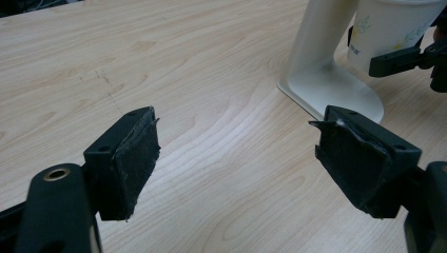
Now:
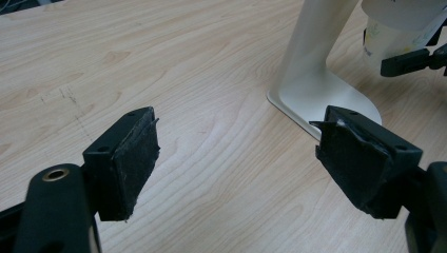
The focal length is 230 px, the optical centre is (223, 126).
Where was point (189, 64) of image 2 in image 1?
[207, 54]
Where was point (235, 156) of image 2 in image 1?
[246, 132]
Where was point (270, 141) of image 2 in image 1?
[278, 122]
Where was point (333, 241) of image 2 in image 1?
[330, 208]
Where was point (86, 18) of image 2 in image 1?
[118, 12]
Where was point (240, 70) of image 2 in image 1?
[254, 61]
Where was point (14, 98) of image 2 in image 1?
[58, 76]
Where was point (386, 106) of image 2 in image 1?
[390, 98]
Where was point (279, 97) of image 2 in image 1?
[288, 85]
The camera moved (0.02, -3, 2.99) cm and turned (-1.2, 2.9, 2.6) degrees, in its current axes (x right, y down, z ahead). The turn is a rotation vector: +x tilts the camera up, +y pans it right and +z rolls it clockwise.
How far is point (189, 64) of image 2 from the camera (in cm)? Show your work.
Same point in image 1: (207, 54)
Lens distortion: small
Corrected for the turn = (207, 54) rotated by (1.2, -2.9, -2.6) degrees = (192, 49)
Disparity in y = 49 - 64 = -15 px
Pixels from centre = 49 - 126 = -77 px
Depth = (focal length × move down - pixels from centre × move ahead) / disparity = (230 × (-3) - (-77) × 2.99) / (-15) = (-690 - (-230.23)) / (-15) = -459.77 / (-15) = 30.7 cm
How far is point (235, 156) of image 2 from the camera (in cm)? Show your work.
Same point in image 1: (246, 132)
Lens distortion: small
Corrected for the turn = (246, 132) rotated by (1.2, -2.9, -2.6) degrees = (234, 126)
Disparity in y = 126 - 156 = -30 px
Pixels from centre = 126 - 126 = 0 px
Depth = (focal length × move down - pixels from centre × move ahead) / disparity = (230 × (-3) - 0 × 2.99) / (-30) = (-690 - 0) / (-30) = -690 / (-30) = 23.0 cm
